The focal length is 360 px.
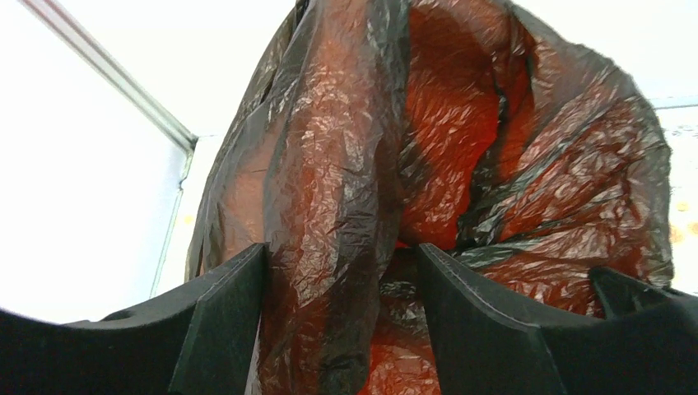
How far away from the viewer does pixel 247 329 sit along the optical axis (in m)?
0.113

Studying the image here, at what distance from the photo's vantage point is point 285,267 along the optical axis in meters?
0.124

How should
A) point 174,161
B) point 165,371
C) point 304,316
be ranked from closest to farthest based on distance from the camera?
point 165,371 → point 304,316 → point 174,161

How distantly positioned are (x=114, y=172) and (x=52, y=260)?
17.9 centimetres

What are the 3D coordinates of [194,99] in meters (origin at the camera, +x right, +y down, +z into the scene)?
(-0.304, -0.197, 0.695)

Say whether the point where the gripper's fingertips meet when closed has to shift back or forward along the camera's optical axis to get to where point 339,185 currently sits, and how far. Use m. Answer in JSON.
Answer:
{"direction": "back", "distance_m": 0.024}

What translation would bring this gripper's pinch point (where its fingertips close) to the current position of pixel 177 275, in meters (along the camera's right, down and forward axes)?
(-0.322, 0.122, 0.515)

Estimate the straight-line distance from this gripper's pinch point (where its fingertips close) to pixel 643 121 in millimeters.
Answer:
249

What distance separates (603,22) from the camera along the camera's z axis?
512 millimetres

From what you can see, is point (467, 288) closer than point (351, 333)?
Yes

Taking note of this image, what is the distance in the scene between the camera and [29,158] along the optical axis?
1.609ft

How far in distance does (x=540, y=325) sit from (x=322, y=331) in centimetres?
7.7

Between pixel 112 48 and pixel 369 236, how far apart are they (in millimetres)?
660

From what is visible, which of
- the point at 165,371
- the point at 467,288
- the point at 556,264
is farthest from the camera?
the point at 556,264

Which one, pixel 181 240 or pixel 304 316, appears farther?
pixel 181 240

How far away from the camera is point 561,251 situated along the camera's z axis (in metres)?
0.281

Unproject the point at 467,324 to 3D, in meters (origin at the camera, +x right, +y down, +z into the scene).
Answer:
(0.030, 0.032, 0.090)

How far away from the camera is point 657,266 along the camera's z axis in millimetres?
266

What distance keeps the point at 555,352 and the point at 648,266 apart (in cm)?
29.6

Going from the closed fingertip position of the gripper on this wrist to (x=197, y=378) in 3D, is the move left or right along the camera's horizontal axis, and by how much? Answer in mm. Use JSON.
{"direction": "left", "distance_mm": 31}

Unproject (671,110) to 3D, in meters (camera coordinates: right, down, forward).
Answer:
(0.569, -0.158, 0.622)

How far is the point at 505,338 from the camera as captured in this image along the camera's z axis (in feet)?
0.221

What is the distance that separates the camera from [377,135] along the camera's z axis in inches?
5.20

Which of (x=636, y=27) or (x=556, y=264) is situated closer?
(x=556, y=264)

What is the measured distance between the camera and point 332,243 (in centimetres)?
12.1

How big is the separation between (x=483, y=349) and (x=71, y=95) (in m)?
0.695
